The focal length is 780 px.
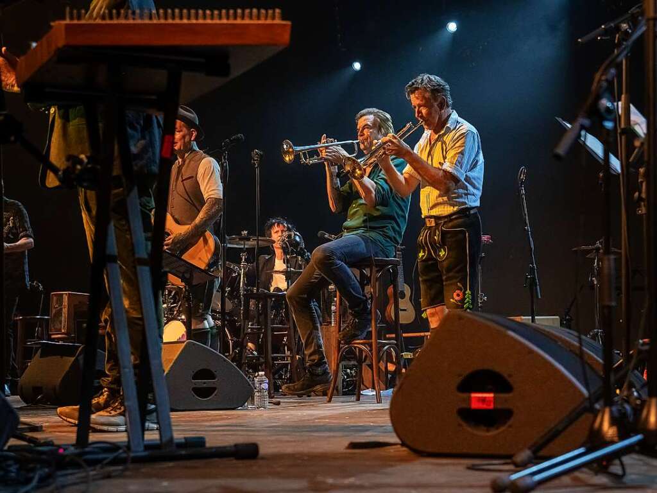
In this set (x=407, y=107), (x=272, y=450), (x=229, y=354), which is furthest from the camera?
(x=407, y=107)

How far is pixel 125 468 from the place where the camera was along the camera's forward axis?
1820 millimetres

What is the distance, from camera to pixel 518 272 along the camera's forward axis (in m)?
9.38

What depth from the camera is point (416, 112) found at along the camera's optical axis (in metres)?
4.32

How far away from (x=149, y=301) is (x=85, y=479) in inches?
18.9

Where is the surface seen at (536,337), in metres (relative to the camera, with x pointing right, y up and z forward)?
(0.59, -0.26, 2.20)

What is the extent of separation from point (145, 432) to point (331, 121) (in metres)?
7.75

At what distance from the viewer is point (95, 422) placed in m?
2.88

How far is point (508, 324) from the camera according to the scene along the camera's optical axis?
2.13 m

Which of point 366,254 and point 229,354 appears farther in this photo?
point 229,354

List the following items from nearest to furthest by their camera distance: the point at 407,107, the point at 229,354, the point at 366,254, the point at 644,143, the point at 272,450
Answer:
the point at 644,143 < the point at 272,450 < the point at 366,254 < the point at 229,354 < the point at 407,107

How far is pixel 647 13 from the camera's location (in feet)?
5.66

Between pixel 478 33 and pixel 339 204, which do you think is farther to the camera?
pixel 478 33

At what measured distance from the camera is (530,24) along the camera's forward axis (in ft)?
29.8

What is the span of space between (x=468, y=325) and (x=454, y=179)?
2000 mm

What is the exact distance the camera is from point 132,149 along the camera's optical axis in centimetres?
275

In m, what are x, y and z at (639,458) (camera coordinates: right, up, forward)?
(0.81, -0.55, 2.03)

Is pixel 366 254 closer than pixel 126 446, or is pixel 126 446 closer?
pixel 126 446

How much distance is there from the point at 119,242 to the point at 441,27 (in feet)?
24.9

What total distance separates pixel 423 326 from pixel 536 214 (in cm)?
204

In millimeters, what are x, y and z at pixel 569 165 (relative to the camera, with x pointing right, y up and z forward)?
(2773, 927, 8922)

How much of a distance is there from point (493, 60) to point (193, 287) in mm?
5502

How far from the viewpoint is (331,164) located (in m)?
5.47
